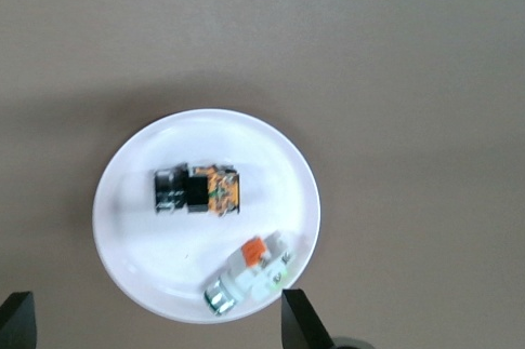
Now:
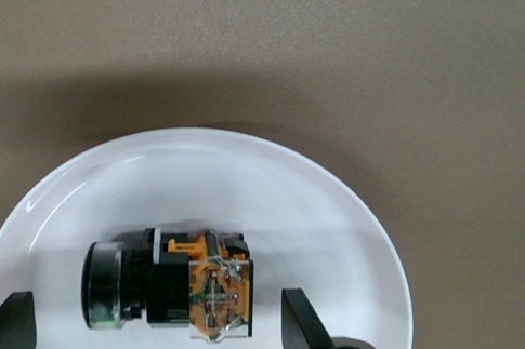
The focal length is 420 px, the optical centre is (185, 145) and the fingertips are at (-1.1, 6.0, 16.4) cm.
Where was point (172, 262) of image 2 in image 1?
[199, 176]
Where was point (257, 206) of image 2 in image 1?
[240, 151]
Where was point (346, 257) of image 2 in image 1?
[287, 176]
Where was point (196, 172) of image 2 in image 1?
[207, 133]
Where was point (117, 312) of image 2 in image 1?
[172, 204]
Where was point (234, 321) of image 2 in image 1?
[230, 205]
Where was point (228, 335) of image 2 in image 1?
[228, 213]
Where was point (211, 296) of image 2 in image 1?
[219, 193]
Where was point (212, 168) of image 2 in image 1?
[216, 130]
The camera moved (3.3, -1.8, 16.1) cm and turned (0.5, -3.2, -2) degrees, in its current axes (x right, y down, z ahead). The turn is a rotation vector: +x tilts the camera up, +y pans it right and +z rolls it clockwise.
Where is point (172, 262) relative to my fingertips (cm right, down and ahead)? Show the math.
Match in image 1: (199, 176)
Lens distortion: small
Without the rotation = (199, 176) rotated by (-0.5, 3.2, 2) degrees = (221, 181)
Shift in y = 181 - 262 = -81 px
Pixels from centre = 181 - 145 = 36 px
Depth = (focal length * move down - pixels from centre * move ahead) / shift = (420 * (-1.8) - 36 * 16.1) / (-81) = (-756 - 579.6) / (-81) = -1335.6 / (-81) = 16.5 cm
Right of the camera = (x - centre x) * depth / focal length = (172 - 185) * 16.5 / 420 = -0.5 cm
Down from the camera = (y - centre y) * depth / focal length = (262 - 145) * 16.5 / 420 = 4.6 cm
Offset = (right, down, depth) - fingertips = (-0.5, 4.6, 16.5) - (-1.1, 6.0, 16.4) = (0.6, -1.4, 0.1) cm
Between the fingers? maybe
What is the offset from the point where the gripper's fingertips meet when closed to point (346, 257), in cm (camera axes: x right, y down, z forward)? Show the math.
Match in image 1: (287, 176)
Lens distortion: small
Without the rotation = (287, 176) rotated by (-0.5, 3.2, 2) degrees = (311, 184)
Shift in y = 184 - 257 = -73 px
Pixels from centre = 184 - 145 = 39 px
Depth = (focal length * move down - pixels from centre * move ahead) / shift = (420 * (-1.8) - 39 * 16.1) / (-73) = (-756 - 627.9) / (-73) = -1383.9 / (-73) = 19.0 cm
Right of the camera = (x - centre x) * depth / focal length = (346 - 185) * 19.0 / 420 = 7.3 cm
Down from the camera = (y - centre y) * depth / focal length = (257 - 145) * 19.0 / 420 = 5.1 cm
Offset = (right, down, depth) - fingertips = (7.3, 5.1, 19.0) - (-1.1, 6.0, 16.4) = (8.4, -0.9, 2.6) cm
Between the fingers? no
